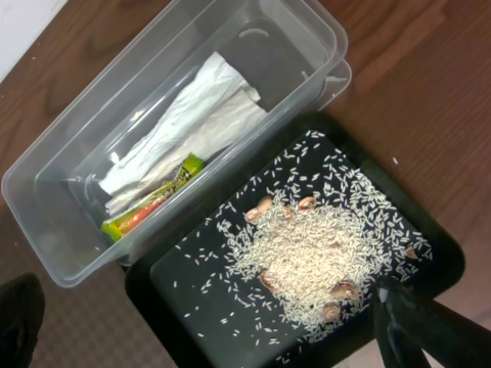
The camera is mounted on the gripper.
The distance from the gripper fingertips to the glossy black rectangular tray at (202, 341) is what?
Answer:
Roughly 12 inches.
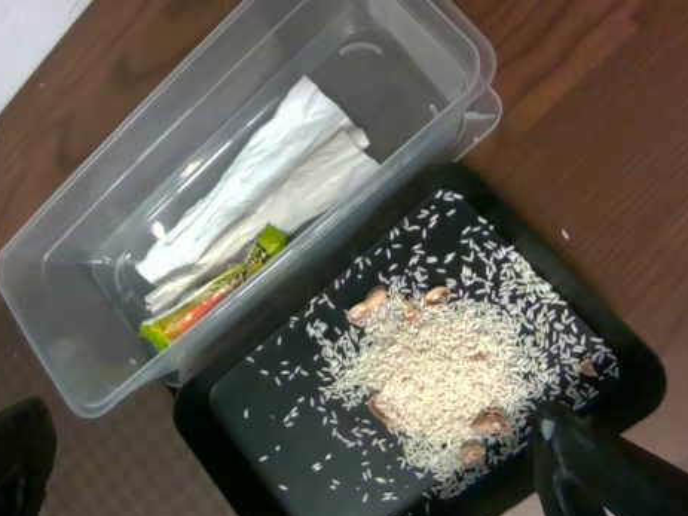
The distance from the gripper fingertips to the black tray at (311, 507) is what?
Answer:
Roughly 12 inches.
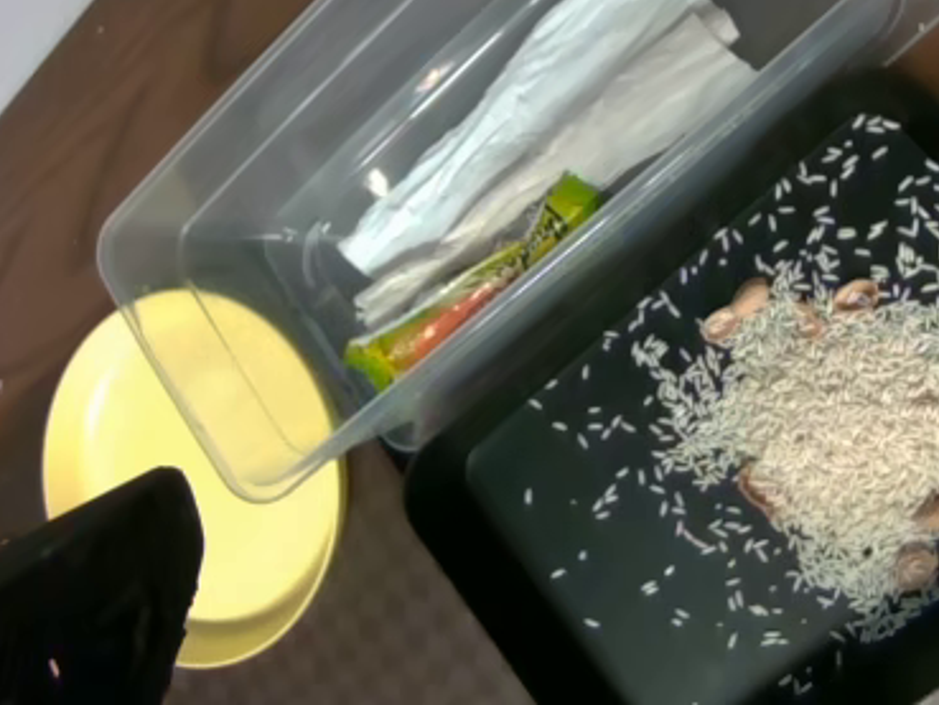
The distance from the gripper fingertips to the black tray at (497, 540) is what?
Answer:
Roughly 12 inches.
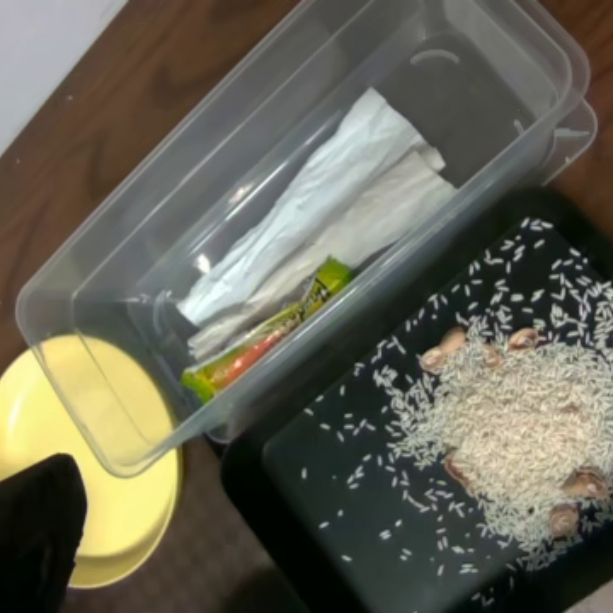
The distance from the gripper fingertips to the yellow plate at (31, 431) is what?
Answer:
Roughly 17 inches.
